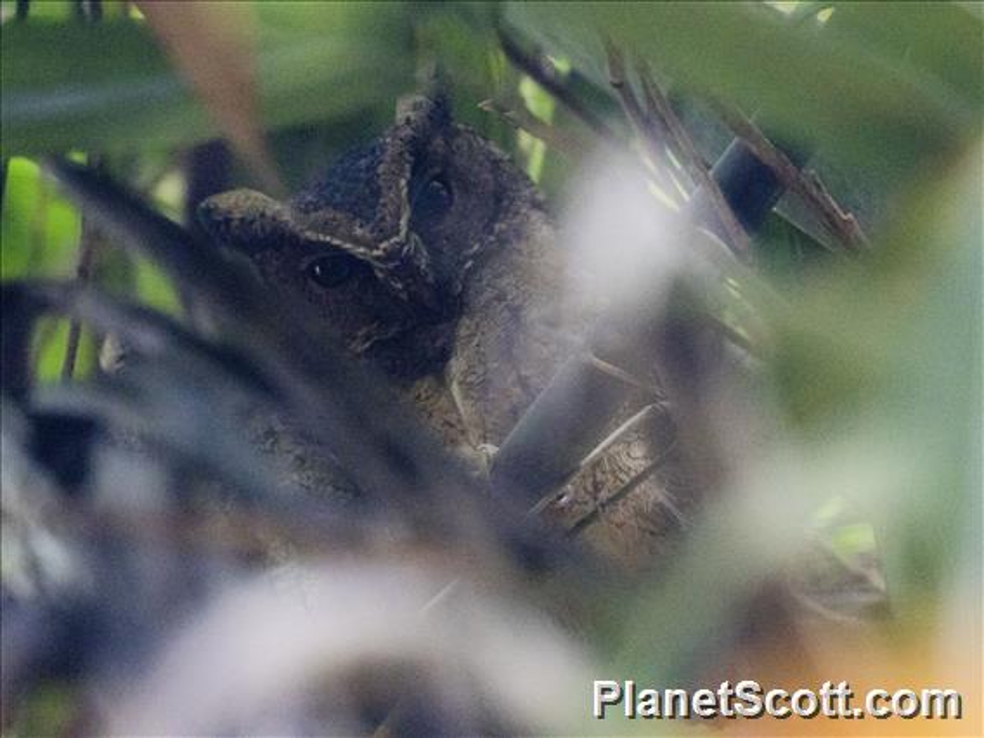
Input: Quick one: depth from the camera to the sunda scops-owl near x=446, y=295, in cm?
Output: ~67.1 cm
